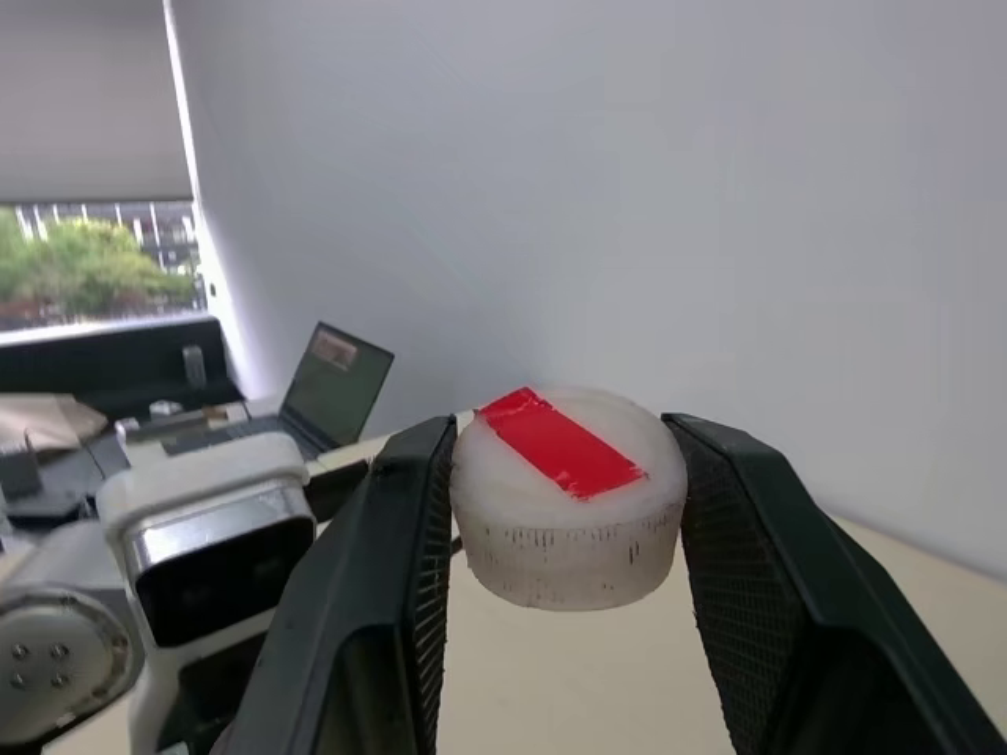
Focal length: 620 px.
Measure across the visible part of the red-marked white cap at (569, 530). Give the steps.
Actual size: about 3.4 cm
Opposite edges: (569, 389), (569, 609)
Apparent size = 609 - 389 = 220 px
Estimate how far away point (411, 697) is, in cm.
6.1
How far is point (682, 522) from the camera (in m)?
0.09
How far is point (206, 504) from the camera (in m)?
0.14
